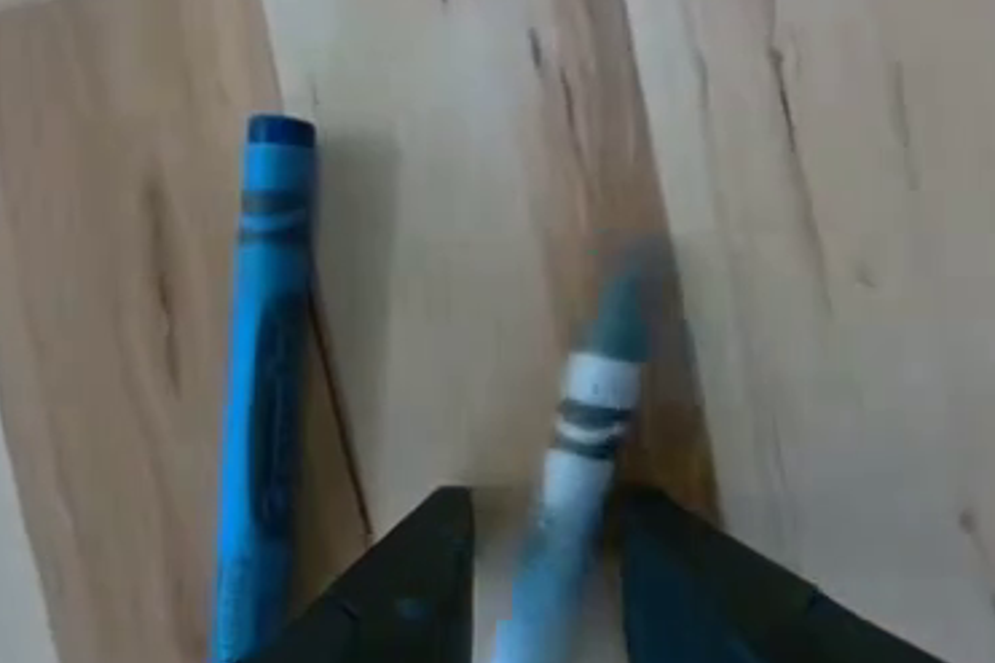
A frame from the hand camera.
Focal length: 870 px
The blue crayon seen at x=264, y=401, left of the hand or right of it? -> left
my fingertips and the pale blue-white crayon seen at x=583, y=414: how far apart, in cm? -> 1.8 cm
